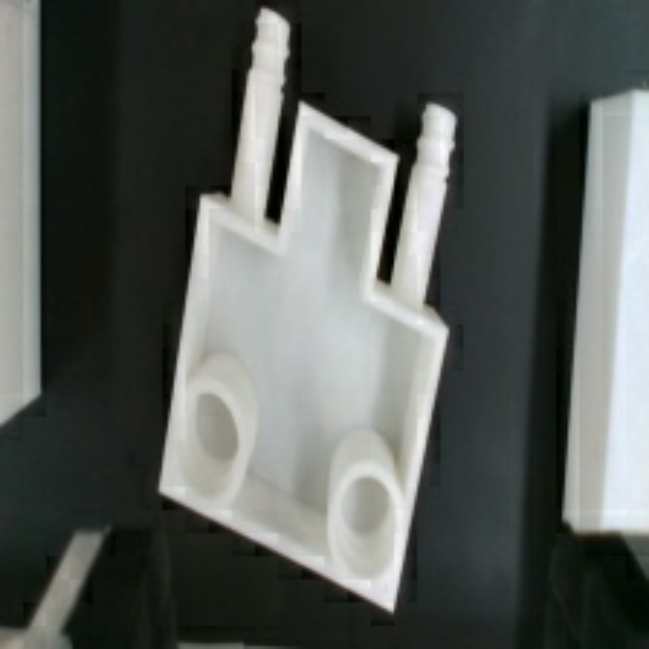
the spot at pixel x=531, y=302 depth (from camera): 20.8 centimetres
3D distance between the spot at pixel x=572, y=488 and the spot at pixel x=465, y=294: 7.0 centimetres
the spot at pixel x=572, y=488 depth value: 21.0 centimetres
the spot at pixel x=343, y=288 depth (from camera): 20.6 centimetres
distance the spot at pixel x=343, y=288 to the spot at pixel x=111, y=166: 10.8 centimetres
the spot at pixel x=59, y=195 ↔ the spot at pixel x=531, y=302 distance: 21.5 centimetres
